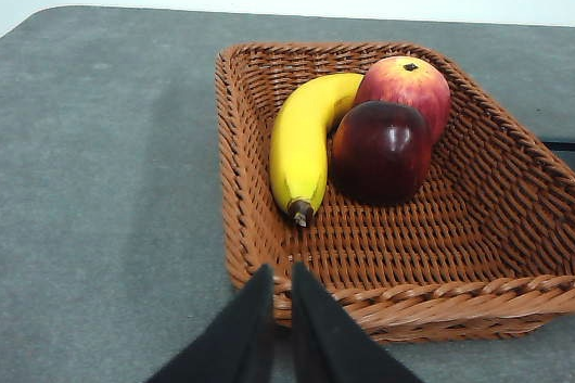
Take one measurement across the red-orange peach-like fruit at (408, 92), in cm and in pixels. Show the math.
Actual span ≈ 6.4 cm
Edge pixels: (368, 70), (448, 114)
Span in pixels = √((448 - 368)² + (114 - 70)²) = 91 px
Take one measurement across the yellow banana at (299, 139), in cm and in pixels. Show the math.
Actual span ≈ 4.1 cm
Edge pixels: (271, 130), (326, 148)
Span in pixels = √((326 - 271)² + (148 - 130)²) = 58 px
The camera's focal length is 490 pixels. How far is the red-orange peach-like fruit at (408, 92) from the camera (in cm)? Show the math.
Distance from the camera = focal length · actual span / span in pixels = 490 · 6.4 / 91 = 34.5 cm
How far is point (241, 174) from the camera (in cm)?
25.8
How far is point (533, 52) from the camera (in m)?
0.624
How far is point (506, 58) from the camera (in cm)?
60.4
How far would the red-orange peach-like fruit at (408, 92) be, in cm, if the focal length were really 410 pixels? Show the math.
Distance from the camera = focal length · actual span / span in pixels = 410 · 6.4 / 91 = 28.8 cm
